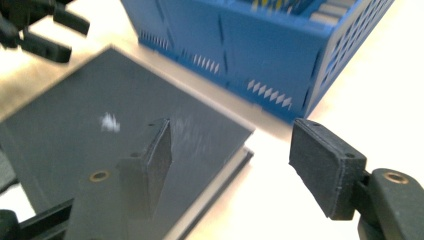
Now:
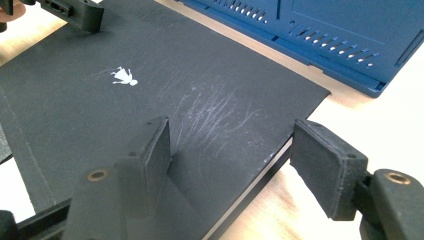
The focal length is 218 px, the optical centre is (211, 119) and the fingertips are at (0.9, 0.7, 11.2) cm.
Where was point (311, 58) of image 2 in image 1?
[253, 100]
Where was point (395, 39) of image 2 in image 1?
[298, 90]
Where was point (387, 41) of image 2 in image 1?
[294, 91]
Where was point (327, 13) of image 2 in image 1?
[256, 72]
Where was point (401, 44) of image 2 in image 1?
[302, 93]
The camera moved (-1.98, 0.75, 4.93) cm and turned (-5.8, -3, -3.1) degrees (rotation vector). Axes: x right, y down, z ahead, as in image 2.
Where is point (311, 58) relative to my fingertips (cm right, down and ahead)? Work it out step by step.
In image 1: (253, 100)
Lens distortion: small
With the camera's turn undone = (253, 100) rotated by (5.8, 3, 3.1) degrees = (267, 80)
Shift in x = 267 - 311 = -44 px
Pixels from centre = 267 - 211 = 56 px
Depth = (focal length · move right - pixels from centre · move ahead) / shift = (218 · (-1.98) - 56 · 4.93) / (-44) = (-431.64 - 276.08) / (-44) = -707.72 / (-44) = 16.1 cm
Right of the camera = (x - centre x) · depth / focal length = (311 - 211) · 16.1 / 218 = 7.4 cm
Down from the camera = (y - centre y) · depth / focal length = (58 - 119) · 16.1 / 218 = -4.5 cm
Offset = (right, down, depth) - fingertips = (7.4, -4.5, 16.1) - (0.9, 0.7, 11.2) = (6.5, -5.2, 4.9) cm
Between the fingers? no
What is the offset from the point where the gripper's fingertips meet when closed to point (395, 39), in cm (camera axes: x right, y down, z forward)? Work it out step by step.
In image 1: (298, 90)
Lens distortion: small
With the camera's turn undone = (298, 90) rotated by (5.8, 3, 3.1) degrees = (315, 72)
Shift in x = 315 - 395 = -80 px
Pixels from centre = 315 - 211 = 104 px
Depth = (focal length · move right - pixels from centre · move ahead) / shift = (218 · (-1.98) - 104 · 4.93) / (-80) = (-431.64 - 512.72) / (-80) = -944.36 / (-80) = 11.8 cm
Right of the camera ≈ 10.1 cm
Down from the camera ≈ -4.4 cm
Offset = (right, down, depth) - fingertips = (10.1, -4.4, 11.8) - (0.9, 0.7, 11.2) = (9.2, -5.1, 0.6) cm
Between the fingers? no
